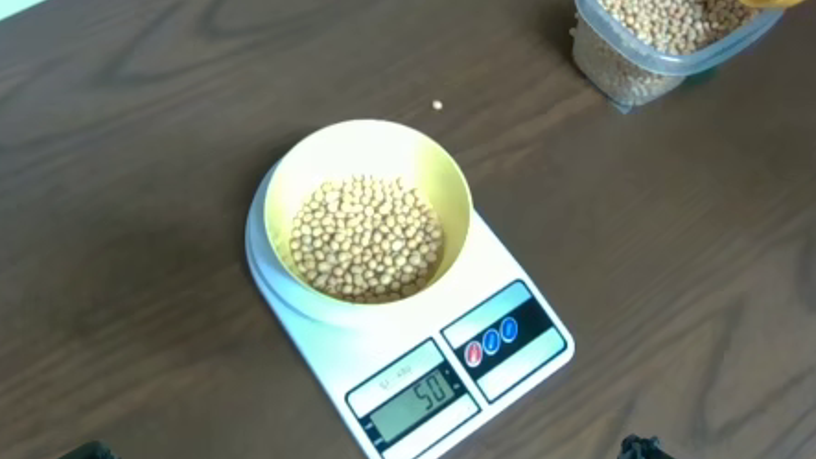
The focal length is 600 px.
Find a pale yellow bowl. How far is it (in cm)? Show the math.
Pixel: (356, 148)
Endpoints: (266, 213), (470, 213)
Span in pixels = 470 − 266 = 204 px
Real span ≈ 12.0 cm
Depth = focal length × real span ÷ span in pixels = 600 × 12.0 ÷ 204 = 35.3 cm
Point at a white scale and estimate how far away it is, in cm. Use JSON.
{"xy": [426, 376], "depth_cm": 37.4}
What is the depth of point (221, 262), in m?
0.42
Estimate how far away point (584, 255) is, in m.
0.43
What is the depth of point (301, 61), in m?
0.49
